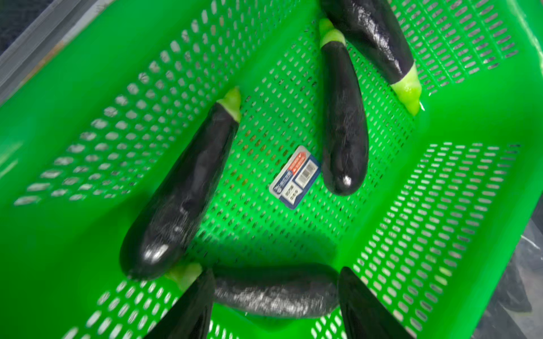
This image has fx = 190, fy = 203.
### How far away from the viewer does the basket seen at (440, 258) sit in mm?
153

### The basket seen at (440, 258) sits on which side of the fingers, left or right?
right

